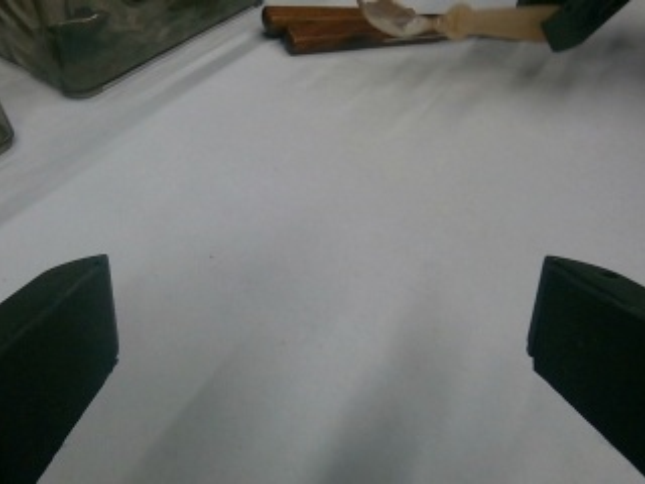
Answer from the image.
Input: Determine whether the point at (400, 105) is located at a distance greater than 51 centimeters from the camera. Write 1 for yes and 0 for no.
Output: 0
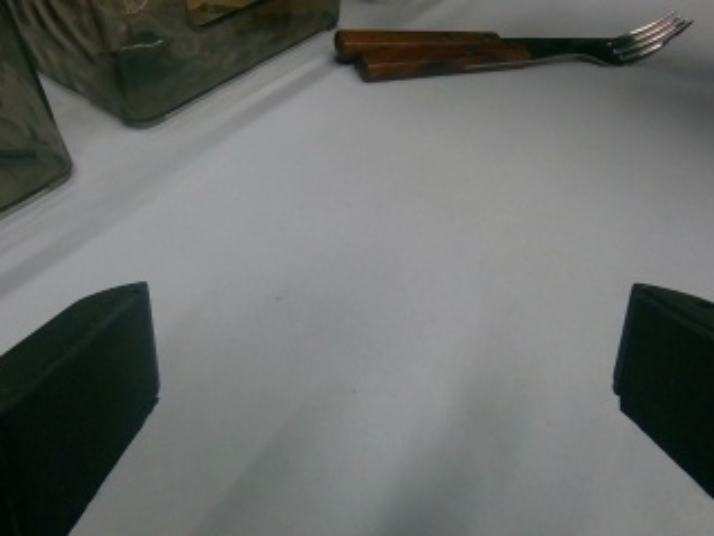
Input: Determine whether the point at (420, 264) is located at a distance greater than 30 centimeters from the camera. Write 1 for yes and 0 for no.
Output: 0
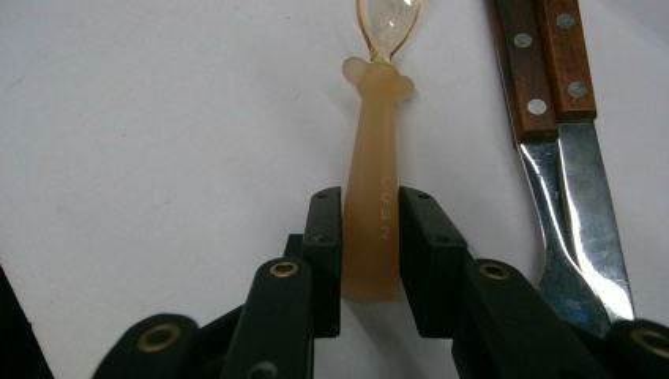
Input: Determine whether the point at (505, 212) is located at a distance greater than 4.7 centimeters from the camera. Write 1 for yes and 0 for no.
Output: 1
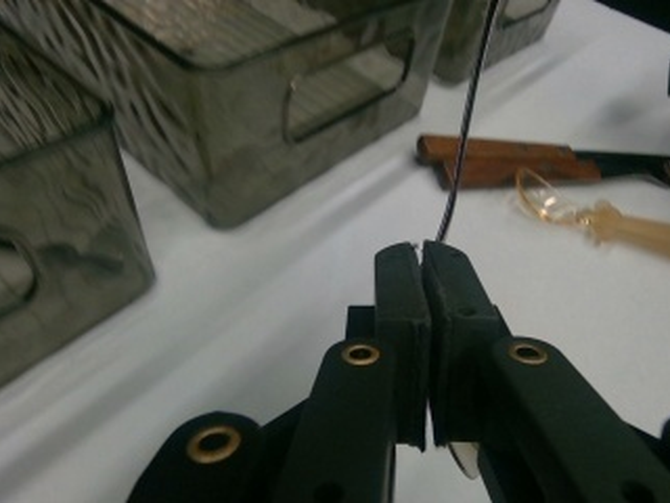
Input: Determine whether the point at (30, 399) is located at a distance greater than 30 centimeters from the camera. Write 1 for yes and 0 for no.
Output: 0
